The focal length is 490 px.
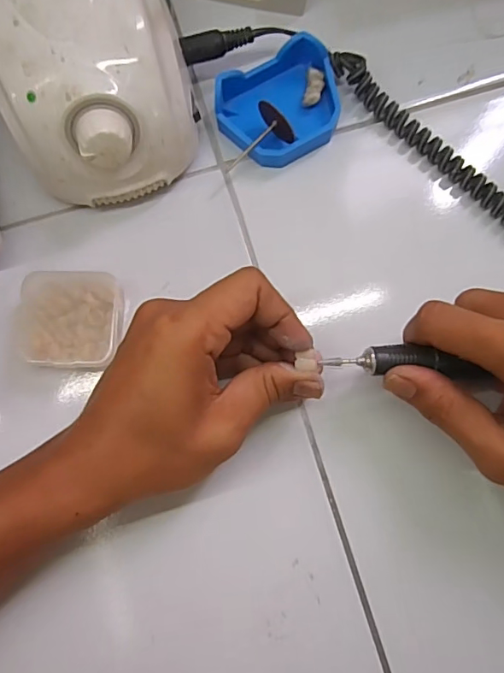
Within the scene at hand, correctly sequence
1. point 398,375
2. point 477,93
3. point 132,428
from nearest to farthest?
point 132,428 < point 398,375 < point 477,93

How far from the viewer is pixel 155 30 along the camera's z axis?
0.860 feet

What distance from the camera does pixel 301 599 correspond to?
0.922 ft

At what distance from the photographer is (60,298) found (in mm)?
297

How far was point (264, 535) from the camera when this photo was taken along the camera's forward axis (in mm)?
286

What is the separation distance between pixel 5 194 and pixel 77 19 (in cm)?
12.1

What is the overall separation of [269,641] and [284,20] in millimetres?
395

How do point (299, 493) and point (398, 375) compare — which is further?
point (299, 493)

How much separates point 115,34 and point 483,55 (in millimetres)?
246

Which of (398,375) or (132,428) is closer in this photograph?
(132,428)

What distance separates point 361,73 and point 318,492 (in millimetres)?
263

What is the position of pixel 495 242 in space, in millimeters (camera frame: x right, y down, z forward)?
(158, -60, 311)

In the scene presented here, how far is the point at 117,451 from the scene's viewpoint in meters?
0.23

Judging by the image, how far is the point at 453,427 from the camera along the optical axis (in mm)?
243

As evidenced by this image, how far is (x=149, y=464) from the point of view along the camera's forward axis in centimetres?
22.9

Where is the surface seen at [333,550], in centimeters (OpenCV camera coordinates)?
(4.8, 12.4, 28.4)

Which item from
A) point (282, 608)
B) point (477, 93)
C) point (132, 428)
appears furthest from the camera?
point (477, 93)

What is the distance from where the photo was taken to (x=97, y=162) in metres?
0.26

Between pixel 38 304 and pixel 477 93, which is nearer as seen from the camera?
pixel 38 304

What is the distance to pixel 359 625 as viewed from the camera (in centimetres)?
27.9

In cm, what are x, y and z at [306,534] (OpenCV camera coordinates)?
(3.2, 11.5, 28.6)

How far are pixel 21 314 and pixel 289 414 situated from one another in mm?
170

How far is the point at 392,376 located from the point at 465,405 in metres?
0.04
